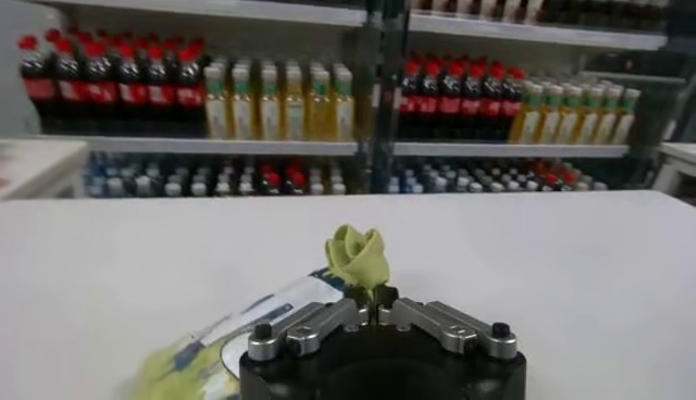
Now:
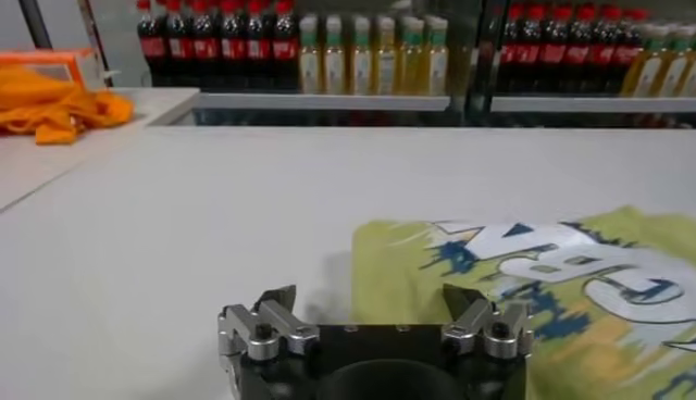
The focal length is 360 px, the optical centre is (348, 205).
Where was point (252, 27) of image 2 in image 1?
[154, 73]
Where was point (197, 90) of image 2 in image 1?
[85, 142]
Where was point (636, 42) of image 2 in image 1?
[518, 97]
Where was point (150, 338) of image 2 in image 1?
out of view
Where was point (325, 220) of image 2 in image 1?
[165, 326]
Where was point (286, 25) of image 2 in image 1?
[190, 72]
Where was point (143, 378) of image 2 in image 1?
out of view
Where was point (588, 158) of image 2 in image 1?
[446, 230]
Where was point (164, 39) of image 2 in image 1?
[53, 81]
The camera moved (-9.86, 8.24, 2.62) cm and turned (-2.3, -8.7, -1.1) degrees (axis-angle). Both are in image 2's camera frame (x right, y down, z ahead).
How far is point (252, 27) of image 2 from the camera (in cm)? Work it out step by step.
Match in image 1: (154, 73)
Lens distortion: small
Corrected for the turn = (154, 73) rotated by (2.3, 8.7, 1.1) degrees = (220, 63)
Shift in y = 63 - 27 = 36 px
Pixels from centre = 63 - 205 = -142 px
Depth = (focal length * move down - pixels from centre * move ahead) / shift = (360 * 8.24 - (-142) * 2.62) / 36 = (2966.4 - (-372.04)) / 36 = 3338.44 / 36 = 92.7 cm
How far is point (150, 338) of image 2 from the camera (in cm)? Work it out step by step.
Match in image 1: out of view, so can't triangulate
Estimated depth: about 21.4 cm
